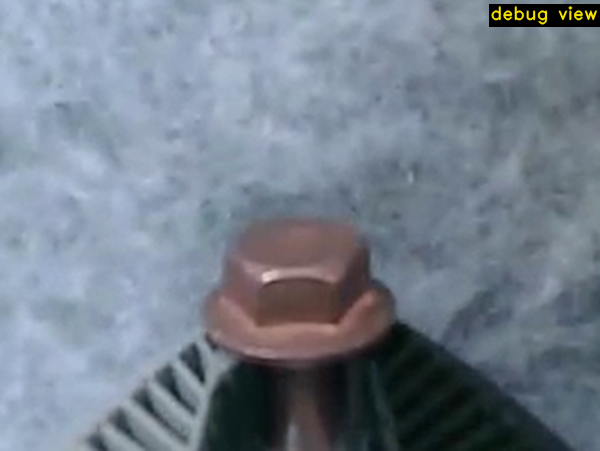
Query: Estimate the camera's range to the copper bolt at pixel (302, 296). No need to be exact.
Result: roughly 4 in
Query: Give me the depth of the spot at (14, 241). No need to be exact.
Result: roughly 5 in
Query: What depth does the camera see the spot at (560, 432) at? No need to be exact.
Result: roughly 5 in
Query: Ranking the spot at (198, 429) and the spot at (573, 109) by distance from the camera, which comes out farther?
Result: the spot at (573, 109)
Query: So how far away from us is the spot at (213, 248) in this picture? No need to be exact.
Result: roughly 5 in
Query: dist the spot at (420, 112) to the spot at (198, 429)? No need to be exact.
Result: roughly 2 in
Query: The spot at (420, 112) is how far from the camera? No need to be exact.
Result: roughly 5 in
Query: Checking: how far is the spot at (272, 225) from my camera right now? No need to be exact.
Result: roughly 5 in
